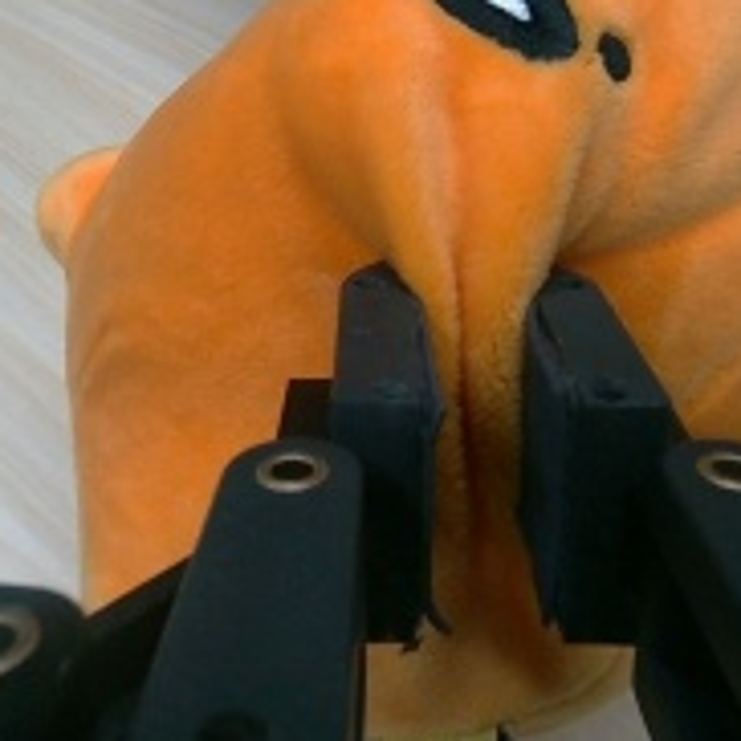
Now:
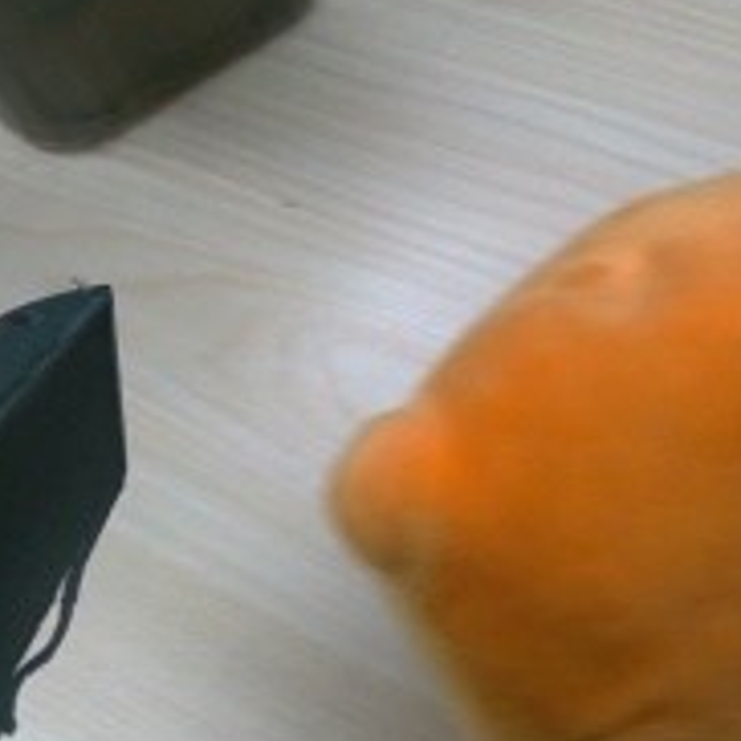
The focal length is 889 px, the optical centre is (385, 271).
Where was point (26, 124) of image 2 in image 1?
hidden
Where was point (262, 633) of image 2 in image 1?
out of view
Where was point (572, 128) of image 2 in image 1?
out of view
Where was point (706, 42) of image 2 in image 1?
out of view
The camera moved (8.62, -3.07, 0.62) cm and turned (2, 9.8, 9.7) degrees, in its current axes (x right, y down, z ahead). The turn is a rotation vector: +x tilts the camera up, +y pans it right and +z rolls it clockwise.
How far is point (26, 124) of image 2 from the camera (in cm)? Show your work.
Match in image 1: hidden, so can't triangulate
Depth by eye ≈ 28.7 cm
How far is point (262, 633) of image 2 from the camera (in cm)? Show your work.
Match in image 1: out of view, so can't triangulate
Depth by eye ≈ 21.1 cm
